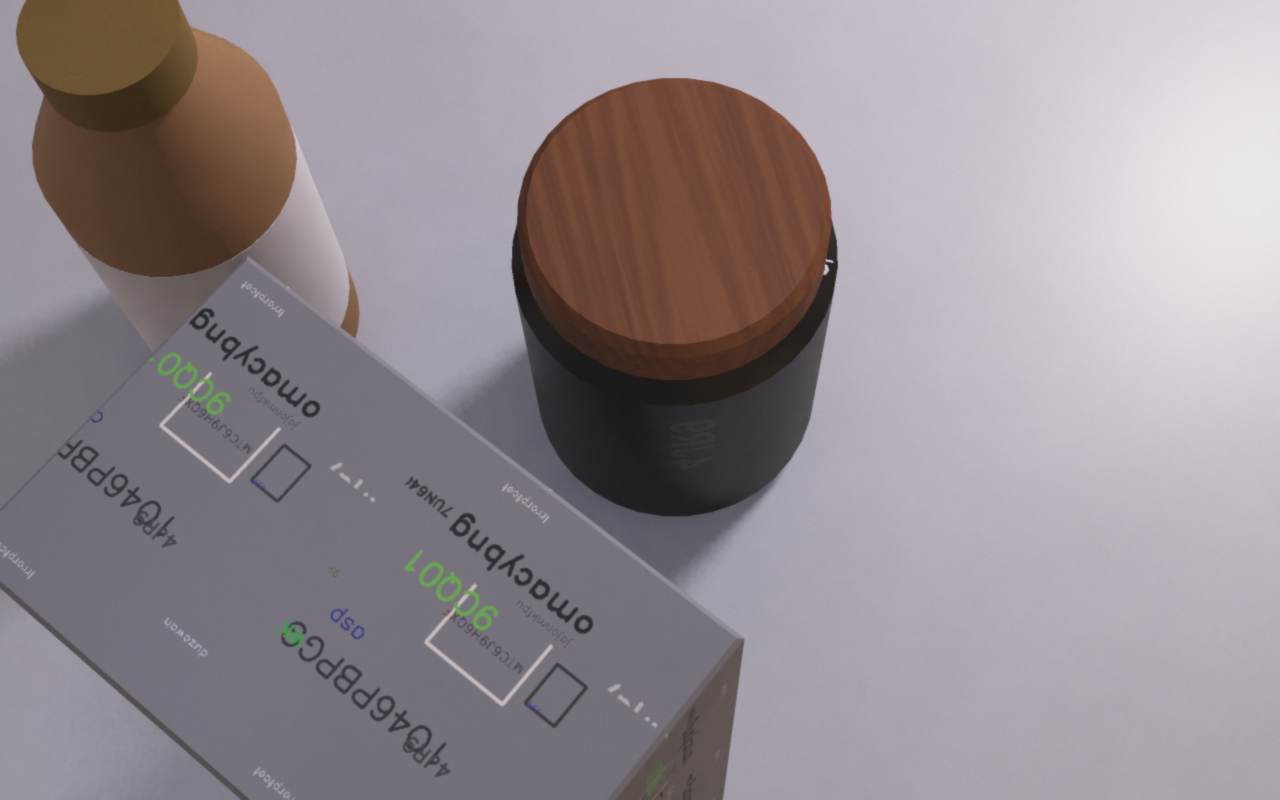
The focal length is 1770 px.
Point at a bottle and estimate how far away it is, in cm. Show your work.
Position in the image: (172, 161)
Edges: (61, 220), (292, 128)
Size in pixels = √((292 - 61)² + (220 - 128)²) = 249 px
Real size ≈ 4.9 cm
Depth = focal length × real size / size in pixels = 1770 × 4.9 / 249 = 34.8 cm
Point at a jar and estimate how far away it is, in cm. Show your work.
Position in the image: (674, 292)
Edges: (521, 320), (836, 272)
Size in pixels = √((836 - 521)² + (320 - 272)²) = 319 px
Real size ≈ 6.5 cm
Depth = focal length × real size / size in pixels = 1770 × 6.5 / 319 = 36.1 cm
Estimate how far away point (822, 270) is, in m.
0.348
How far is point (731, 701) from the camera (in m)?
0.278
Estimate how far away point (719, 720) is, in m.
0.281
